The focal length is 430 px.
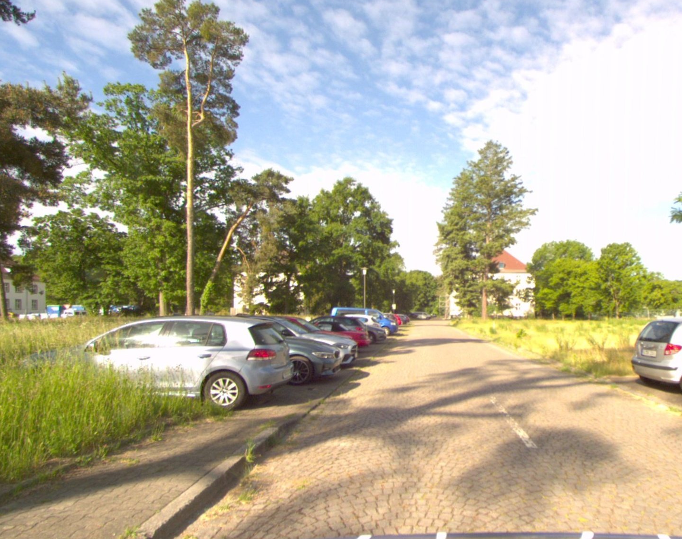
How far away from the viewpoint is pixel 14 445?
461cm

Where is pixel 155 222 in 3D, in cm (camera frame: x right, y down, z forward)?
(-1849, -460, 5233)

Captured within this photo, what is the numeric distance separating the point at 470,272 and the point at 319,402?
208ft

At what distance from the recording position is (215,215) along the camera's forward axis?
64.1 metres

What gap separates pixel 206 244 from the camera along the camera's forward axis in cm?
6282

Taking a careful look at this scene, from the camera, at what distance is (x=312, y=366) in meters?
9.51

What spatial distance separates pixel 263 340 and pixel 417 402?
2.93 metres

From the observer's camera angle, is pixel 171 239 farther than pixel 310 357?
Yes

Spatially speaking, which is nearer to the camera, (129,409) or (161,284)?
(129,409)

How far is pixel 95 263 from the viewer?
8048cm

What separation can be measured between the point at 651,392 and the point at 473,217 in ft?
206

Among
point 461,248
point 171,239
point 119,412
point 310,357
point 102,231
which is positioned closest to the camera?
point 119,412

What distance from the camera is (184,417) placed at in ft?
20.9

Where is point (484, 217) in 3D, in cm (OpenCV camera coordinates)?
(2487, -909, 7240)

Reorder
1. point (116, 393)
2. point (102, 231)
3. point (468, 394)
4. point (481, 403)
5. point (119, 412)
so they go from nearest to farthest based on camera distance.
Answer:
point (119, 412), point (116, 393), point (481, 403), point (468, 394), point (102, 231)

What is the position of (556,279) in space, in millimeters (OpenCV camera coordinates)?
(36424, 1423, 67325)

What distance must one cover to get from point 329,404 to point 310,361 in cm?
144

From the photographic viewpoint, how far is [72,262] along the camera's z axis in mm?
75237

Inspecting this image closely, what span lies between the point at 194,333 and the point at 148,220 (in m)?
51.9

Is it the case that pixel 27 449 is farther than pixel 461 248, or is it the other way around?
pixel 461 248

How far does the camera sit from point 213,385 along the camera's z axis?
7.14m

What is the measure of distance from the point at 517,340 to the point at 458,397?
45.7ft

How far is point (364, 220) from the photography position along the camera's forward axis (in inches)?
3136
